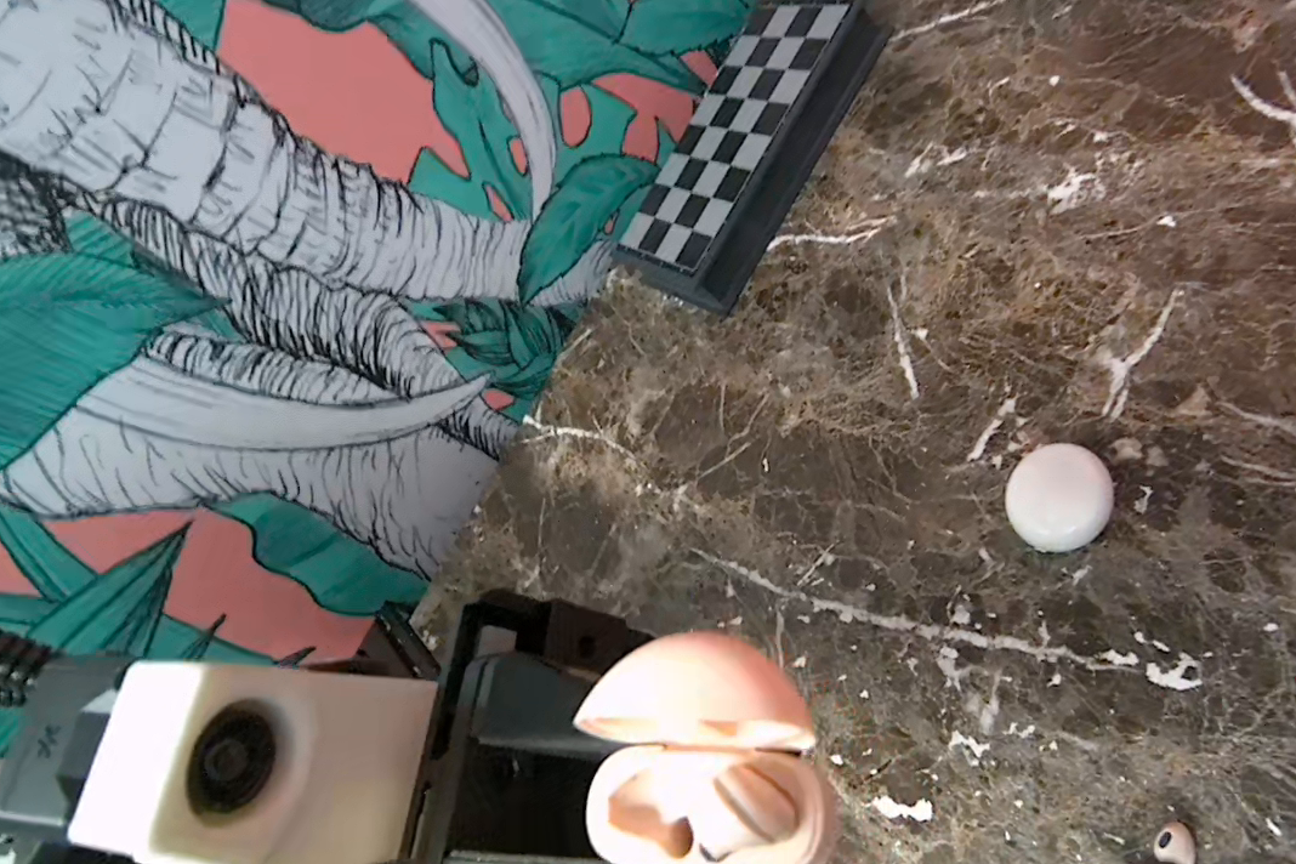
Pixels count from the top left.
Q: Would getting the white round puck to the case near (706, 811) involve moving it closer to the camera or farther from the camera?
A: closer
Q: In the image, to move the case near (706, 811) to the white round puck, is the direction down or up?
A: up
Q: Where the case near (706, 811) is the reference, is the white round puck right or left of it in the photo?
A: right
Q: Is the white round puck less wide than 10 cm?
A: yes
